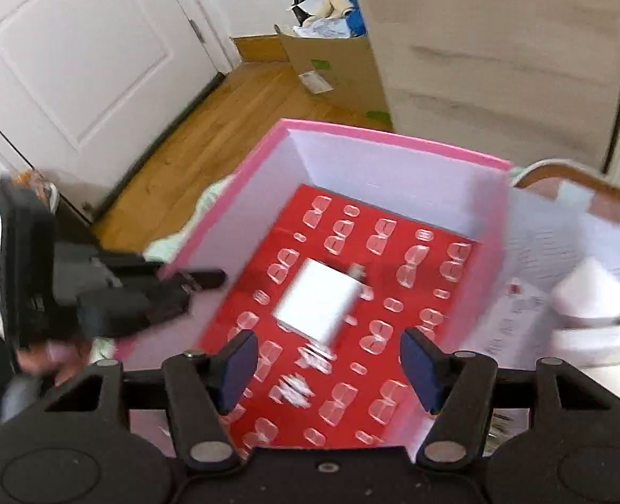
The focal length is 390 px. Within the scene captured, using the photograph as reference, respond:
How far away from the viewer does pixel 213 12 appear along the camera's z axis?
4.195ft

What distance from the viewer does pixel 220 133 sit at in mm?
1222

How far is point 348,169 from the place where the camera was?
1.167 ft

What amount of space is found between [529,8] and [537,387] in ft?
1.85

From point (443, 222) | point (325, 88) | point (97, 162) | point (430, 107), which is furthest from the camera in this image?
point (97, 162)

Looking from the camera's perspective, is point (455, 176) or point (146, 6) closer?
point (455, 176)

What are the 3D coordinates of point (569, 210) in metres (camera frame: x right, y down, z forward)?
(0.248, -0.040, 0.320)

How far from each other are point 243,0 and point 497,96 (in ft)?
3.43

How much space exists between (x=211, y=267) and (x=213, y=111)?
114.3cm

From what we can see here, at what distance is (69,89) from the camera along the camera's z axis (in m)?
0.99

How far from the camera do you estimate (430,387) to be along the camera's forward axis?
9.7 centimetres

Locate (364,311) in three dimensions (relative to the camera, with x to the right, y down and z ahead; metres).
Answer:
(0.045, 0.049, 0.325)

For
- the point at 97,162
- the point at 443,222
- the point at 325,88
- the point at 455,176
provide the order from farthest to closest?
the point at 97,162
the point at 325,88
the point at 443,222
the point at 455,176

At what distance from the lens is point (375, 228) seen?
14.08 inches

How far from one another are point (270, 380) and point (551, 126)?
600mm

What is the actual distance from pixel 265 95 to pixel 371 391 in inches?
46.18

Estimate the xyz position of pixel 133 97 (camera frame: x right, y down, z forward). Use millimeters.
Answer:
(-609, -525, 1192)

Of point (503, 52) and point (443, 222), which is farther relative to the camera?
point (503, 52)

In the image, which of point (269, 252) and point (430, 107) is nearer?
point (269, 252)

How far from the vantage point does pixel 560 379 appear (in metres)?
0.08

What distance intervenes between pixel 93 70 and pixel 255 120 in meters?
0.57

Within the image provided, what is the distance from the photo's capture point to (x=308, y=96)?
1160 millimetres

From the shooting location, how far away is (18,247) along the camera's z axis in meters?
0.17
